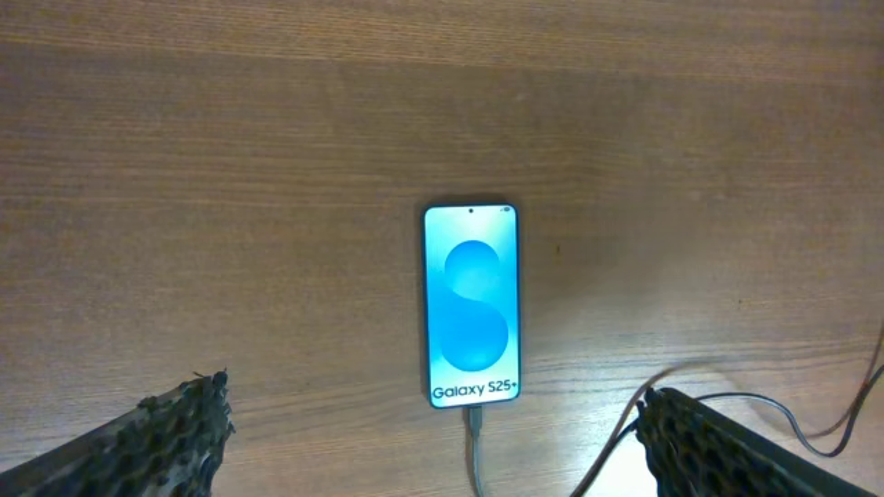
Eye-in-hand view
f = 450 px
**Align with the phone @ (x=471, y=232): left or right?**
right

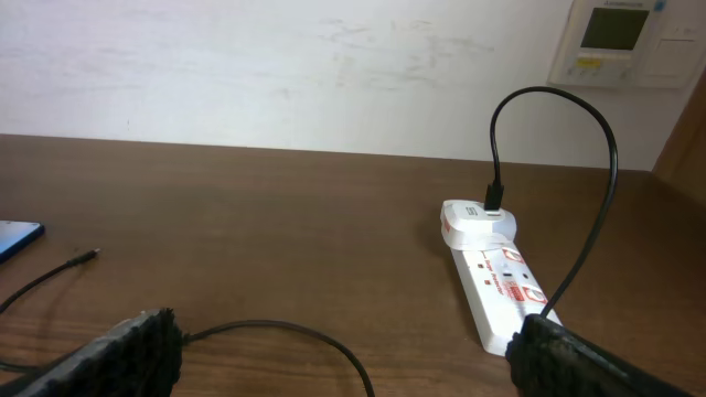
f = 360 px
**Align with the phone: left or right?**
left

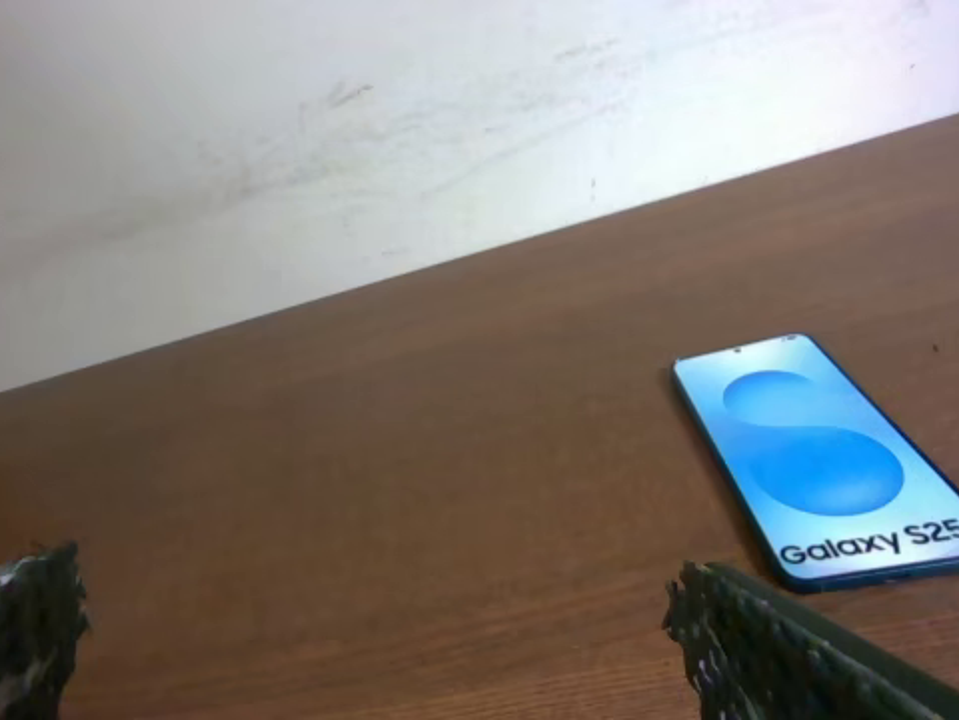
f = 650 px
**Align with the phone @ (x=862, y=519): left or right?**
right

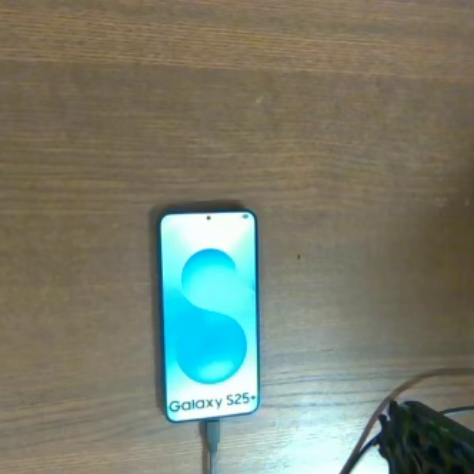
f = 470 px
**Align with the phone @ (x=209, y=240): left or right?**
right

